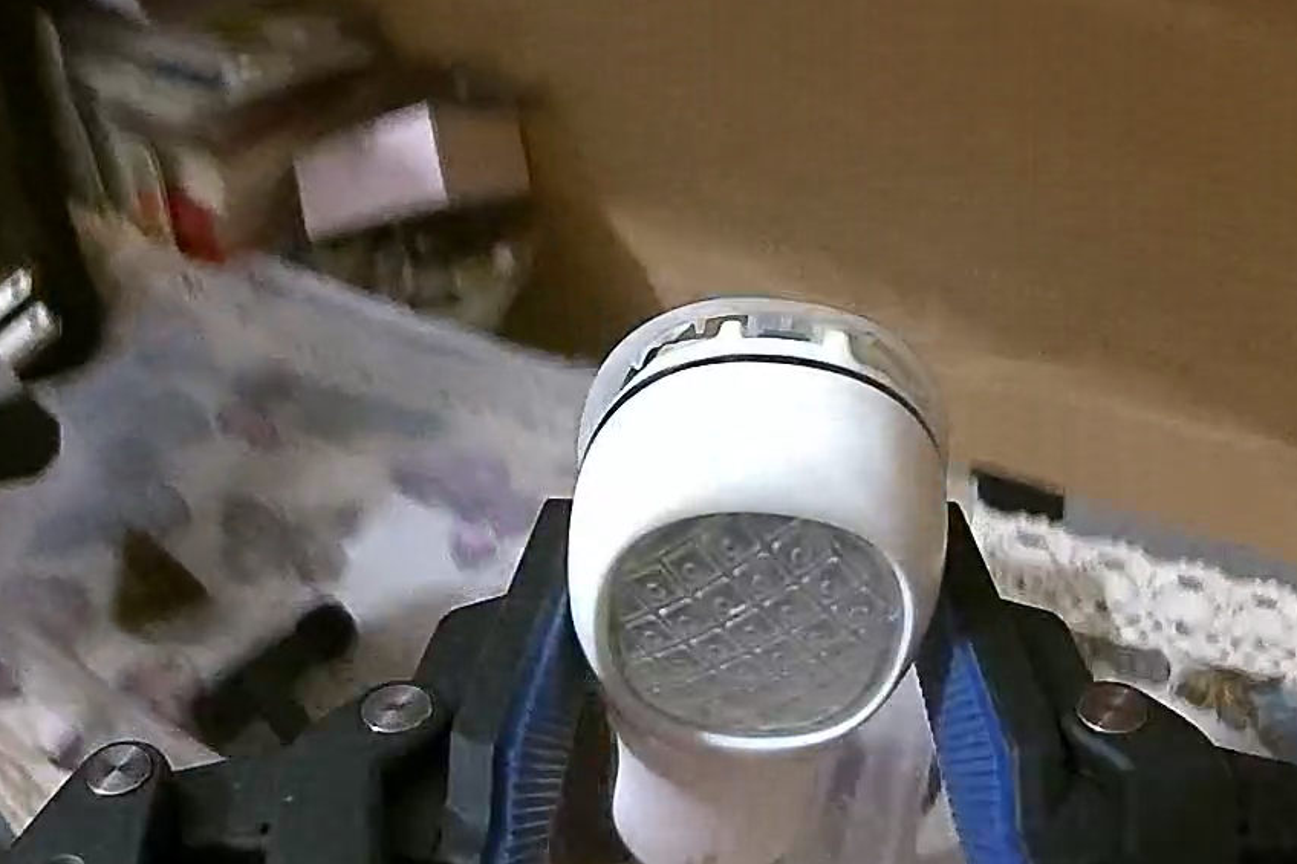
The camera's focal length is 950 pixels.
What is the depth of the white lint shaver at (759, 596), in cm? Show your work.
Real size: about 3.7 cm
Endpoints: (570, 579), (929, 613)
Size in the image = sqrt((929 - 570)^2 + (613 - 579)^2) = 361 px
Distance from the camera = focal length * real size / size in the image = 950 * 3.7 / 361 = 9.7 cm
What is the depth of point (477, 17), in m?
0.378
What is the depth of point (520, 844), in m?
0.071
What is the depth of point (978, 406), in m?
0.393
